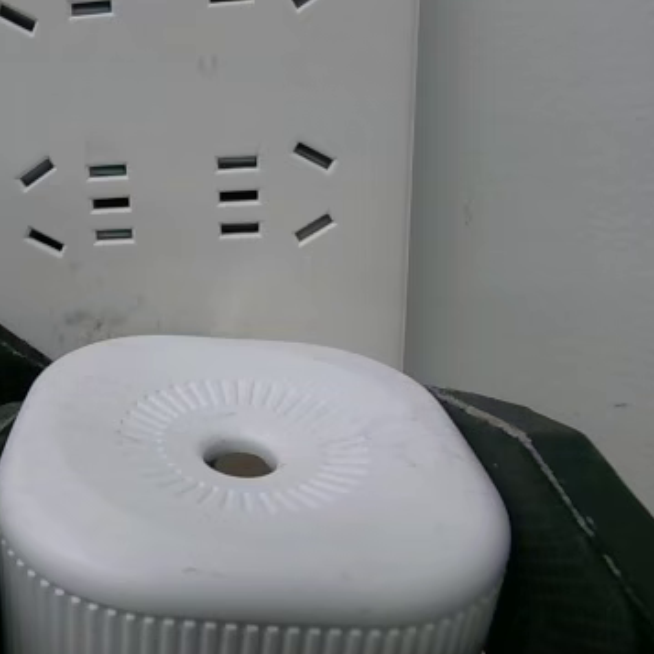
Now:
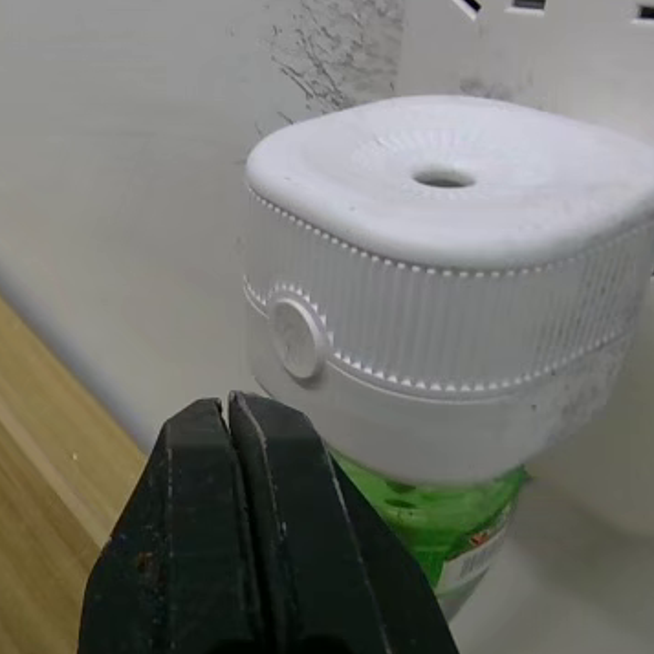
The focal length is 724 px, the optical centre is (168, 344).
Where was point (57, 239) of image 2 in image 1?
out of view
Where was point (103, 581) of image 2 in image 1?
on the gripper
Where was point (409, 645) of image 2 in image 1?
on the gripper
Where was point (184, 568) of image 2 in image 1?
on the gripper
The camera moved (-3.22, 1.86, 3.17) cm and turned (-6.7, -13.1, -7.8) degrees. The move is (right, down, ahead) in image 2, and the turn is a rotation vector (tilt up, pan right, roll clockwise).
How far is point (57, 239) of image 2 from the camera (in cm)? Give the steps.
Match in image 1: out of view, so can't triangulate
Depth by eye ≈ 42.3 cm
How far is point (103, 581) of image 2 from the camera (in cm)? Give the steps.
Match in image 1: it moves with the camera, so can't triangulate
Depth by eye ≈ 6.6 cm
